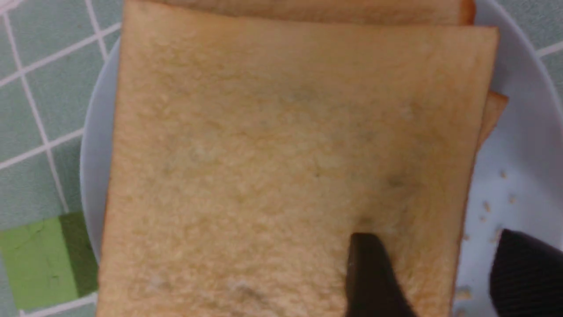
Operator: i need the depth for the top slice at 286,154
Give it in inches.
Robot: The depth is 4.4in.
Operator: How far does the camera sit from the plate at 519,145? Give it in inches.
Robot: About 5.5in.
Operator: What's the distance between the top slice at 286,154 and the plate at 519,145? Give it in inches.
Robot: Somewhere around 3.4in.
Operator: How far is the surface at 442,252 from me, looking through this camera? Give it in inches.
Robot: Estimated at 4.2in.
